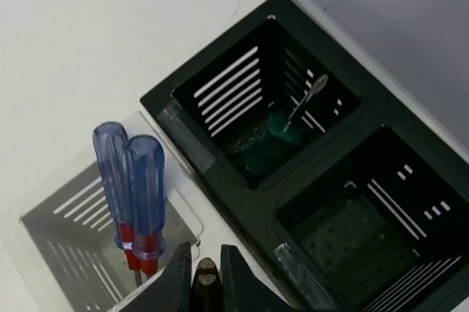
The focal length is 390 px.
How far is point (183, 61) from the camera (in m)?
0.378
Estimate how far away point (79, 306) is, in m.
0.208
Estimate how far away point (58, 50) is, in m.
0.405
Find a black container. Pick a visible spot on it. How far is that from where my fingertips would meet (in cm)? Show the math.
Where the fingertips would meet: at (204, 257), depth ≈ 14.9 cm
Black container: at (385, 218), depth ≈ 28.4 cm
Ahead = object depth − fingertip depth = 28.4 − 14.9 = 13.5 cm
Right of the fingertips ≈ 13.0 cm
Down from the fingertips ≈ -0.7 cm
Straight-line distance = √(ahead² + right² + down²) = √(13.5² + 13.0² + (-0.7)²) = 18.8 cm
